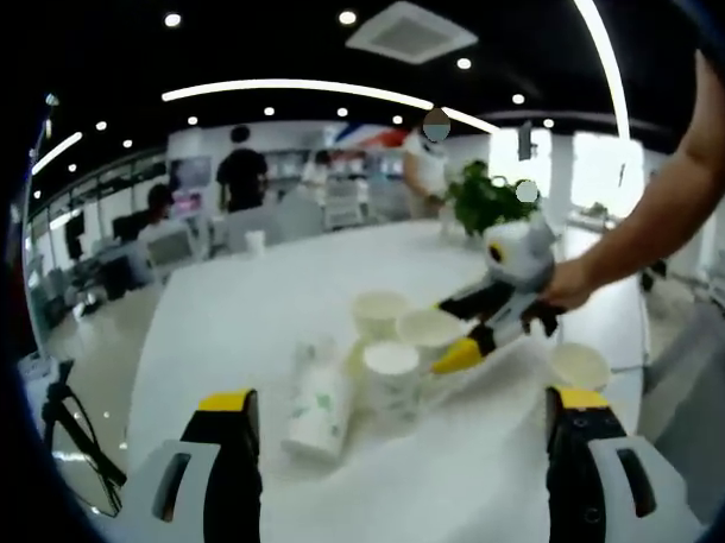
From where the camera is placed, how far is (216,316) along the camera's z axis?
470mm

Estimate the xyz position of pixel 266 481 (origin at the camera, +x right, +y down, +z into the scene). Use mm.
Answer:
(-97, 189, 161)

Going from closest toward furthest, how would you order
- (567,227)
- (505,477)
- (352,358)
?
(505,477) → (352,358) → (567,227)

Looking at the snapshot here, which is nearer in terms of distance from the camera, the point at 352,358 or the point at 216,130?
the point at 352,358

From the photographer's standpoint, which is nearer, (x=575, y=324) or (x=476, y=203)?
(x=575, y=324)

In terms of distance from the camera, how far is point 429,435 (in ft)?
0.688

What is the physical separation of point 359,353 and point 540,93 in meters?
5.130

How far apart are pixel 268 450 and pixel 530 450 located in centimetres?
26.4

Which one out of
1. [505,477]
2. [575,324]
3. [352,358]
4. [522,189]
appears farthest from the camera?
[522,189]

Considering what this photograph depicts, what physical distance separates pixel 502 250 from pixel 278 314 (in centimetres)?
40.5

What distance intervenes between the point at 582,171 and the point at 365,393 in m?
5.853

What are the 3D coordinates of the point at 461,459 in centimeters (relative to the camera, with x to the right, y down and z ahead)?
(8.7, 17.5, 17.5)

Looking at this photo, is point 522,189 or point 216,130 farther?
point 216,130

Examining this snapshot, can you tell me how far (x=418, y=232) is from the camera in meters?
1.165

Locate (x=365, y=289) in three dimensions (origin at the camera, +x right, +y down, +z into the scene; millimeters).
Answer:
(7, 39, 563)

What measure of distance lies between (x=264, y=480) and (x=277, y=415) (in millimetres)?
87

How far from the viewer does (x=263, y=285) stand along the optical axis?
616mm

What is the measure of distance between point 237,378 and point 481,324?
0.320 meters

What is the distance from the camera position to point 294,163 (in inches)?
185.11

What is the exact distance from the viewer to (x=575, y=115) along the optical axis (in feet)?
8.486

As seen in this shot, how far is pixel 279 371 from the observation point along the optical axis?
318 mm

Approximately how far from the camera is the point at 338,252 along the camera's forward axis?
873 mm

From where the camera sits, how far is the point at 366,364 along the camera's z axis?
21.9 centimetres
